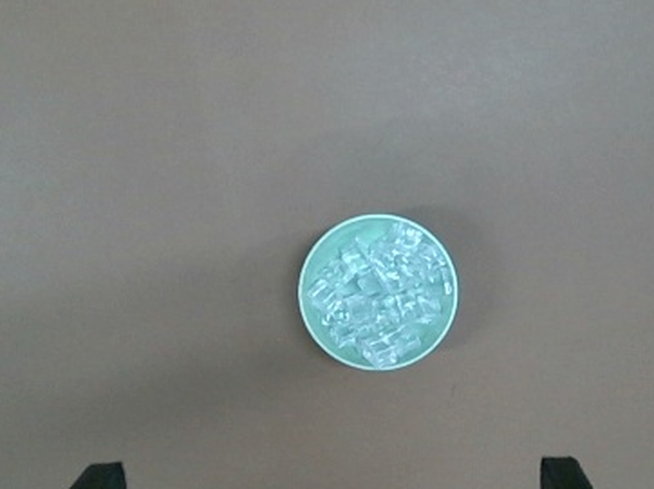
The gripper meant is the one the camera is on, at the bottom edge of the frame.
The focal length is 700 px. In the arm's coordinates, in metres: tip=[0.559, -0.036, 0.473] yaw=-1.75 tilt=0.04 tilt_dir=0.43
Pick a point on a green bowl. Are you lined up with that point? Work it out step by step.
Green bowl: at (367, 228)
Where the gripper would land: (374, 244)
Offset right in the picture ≈ -0.006 m
Offset up in the picture ≈ 0.014 m
Picture right, in the arm's axes = (cos(yaw), sin(yaw)) = (cos(-1.75), sin(-1.75)) = (-0.178, -0.984)
Picture up, in the arm's axes = (-sin(yaw), cos(yaw)) = (0.984, -0.178)
Move = offset right × picture right + offset up × picture up = -0.006 × (-0.178, -0.984) + 0.014 × (0.984, -0.178) = (0.015, 0.003) m
Goal = tip + move = (0.559, -0.036) + (0.015, 0.003) = (0.574, -0.033) m
Length of the move = √(0.015² + 0.003²) = 0.015 m
Lined up (within 0.02 m)? 0.015 < 0.02, so yes
